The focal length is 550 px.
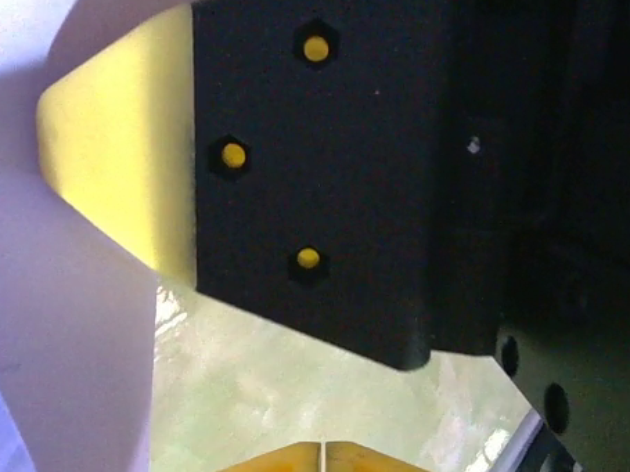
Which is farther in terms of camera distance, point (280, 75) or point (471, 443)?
point (471, 443)

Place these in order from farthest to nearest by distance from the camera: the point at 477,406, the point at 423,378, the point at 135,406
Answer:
the point at 477,406 > the point at 423,378 > the point at 135,406

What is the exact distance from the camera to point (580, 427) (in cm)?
6.5

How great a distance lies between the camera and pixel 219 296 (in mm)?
74

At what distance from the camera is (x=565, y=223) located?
0.07 metres

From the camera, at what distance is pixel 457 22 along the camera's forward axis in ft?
0.22

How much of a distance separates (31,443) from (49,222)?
41mm

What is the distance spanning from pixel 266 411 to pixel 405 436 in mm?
78

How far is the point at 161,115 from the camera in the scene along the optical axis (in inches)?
2.71

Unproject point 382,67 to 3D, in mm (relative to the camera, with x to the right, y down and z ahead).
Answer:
(8, -20, 66)

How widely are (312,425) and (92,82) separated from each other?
0.12 m

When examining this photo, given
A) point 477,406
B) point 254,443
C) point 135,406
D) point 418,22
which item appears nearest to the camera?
point 418,22

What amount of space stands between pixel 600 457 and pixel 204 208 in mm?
56

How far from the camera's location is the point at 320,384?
0.16 metres

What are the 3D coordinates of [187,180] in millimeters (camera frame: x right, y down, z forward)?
(-16, -7, 71)

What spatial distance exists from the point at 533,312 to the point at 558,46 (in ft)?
0.12

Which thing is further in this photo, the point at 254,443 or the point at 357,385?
the point at 357,385

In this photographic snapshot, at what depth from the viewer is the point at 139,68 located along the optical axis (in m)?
0.07

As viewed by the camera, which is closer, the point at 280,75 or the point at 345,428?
the point at 280,75

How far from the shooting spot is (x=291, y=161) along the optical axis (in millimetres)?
70

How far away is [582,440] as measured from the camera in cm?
6.4

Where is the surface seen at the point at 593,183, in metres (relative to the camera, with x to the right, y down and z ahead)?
(0.035, -0.007, 0.068)

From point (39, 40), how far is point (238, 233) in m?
0.05
